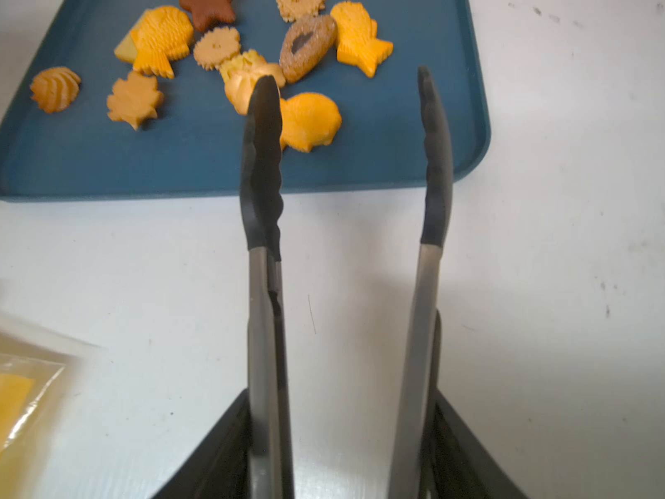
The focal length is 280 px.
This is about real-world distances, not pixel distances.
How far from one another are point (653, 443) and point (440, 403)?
13.2cm

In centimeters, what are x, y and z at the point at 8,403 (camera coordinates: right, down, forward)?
(-17.6, 7.8, 15.3)

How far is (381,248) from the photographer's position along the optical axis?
0.175 meters

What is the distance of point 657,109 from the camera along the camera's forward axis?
18.3cm

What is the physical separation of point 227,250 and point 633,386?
0.233 metres

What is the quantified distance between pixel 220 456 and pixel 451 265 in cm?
14.4

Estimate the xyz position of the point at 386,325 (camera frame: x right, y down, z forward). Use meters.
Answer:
(0.031, 0.040, 0.161)

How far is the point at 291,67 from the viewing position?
20.9 cm

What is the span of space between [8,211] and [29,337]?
0.107 metres

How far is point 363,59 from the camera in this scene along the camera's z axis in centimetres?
20.8

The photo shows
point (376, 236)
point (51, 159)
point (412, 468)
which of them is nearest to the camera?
point (412, 468)

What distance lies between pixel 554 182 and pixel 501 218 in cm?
4.2

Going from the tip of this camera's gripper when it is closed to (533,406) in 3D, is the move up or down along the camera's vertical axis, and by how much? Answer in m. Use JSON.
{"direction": "down", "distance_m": 0.024}

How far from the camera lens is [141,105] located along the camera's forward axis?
215mm

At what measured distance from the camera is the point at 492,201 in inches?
6.95

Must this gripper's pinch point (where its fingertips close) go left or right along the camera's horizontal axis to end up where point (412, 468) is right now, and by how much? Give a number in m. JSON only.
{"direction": "right", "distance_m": 0.019}

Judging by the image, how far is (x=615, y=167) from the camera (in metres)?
0.174

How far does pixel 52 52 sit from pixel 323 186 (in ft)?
1.058

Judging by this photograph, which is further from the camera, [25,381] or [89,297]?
[89,297]

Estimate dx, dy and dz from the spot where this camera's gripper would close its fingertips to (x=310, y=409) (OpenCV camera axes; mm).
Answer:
(-13, 31, 56)

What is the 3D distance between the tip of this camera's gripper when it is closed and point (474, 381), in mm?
90

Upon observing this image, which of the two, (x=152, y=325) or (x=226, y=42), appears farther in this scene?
(x=226, y=42)

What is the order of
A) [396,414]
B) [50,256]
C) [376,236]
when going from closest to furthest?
[396,414]
[376,236]
[50,256]

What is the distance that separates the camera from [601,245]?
16.0 cm

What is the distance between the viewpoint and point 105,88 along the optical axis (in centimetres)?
25.0

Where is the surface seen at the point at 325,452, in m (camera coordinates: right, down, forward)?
(-0.003, 0.097, 0.145)

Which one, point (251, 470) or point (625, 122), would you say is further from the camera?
point (625, 122)
